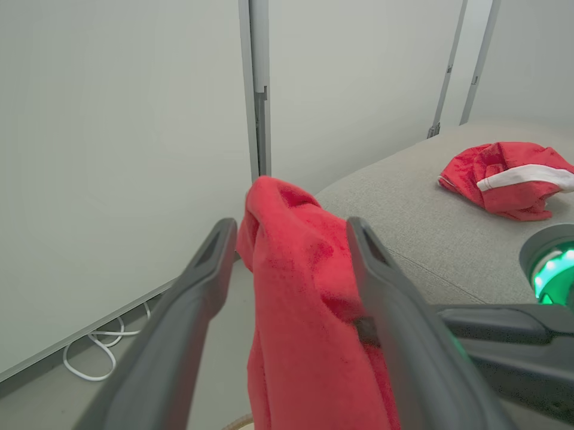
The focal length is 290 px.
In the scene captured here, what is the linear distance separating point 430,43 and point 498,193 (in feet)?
3.233

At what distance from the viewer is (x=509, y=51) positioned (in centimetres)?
110.7

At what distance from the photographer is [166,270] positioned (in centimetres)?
72.8

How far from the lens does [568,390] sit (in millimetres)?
90

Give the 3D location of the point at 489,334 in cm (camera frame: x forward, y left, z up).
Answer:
(11.1, -8.0, -4.7)

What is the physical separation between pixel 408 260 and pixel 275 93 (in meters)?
0.534

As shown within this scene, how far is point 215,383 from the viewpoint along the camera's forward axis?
61.1 centimetres

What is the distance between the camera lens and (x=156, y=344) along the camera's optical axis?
0.066 metres

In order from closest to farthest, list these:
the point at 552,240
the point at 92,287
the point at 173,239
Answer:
the point at 552,240 → the point at 92,287 → the point at 173,239

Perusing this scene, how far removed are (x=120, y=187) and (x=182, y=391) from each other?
602 mm

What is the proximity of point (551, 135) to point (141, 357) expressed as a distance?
1.104m

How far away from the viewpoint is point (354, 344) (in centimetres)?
9.7

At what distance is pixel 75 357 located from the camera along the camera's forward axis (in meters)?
0.662

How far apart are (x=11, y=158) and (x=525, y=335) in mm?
631

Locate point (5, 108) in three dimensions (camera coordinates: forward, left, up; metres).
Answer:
(0.419, 0.410, 0.154)

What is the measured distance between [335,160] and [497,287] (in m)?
0.731

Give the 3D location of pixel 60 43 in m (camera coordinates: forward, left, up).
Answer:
(0.431, 0.340, 0.258)

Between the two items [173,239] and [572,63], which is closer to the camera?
[173,239]

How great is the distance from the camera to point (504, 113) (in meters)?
1.213

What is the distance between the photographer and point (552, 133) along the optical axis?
2.628 ft

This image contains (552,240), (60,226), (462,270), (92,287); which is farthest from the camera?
(92,287)

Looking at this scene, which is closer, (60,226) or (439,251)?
(439,251)
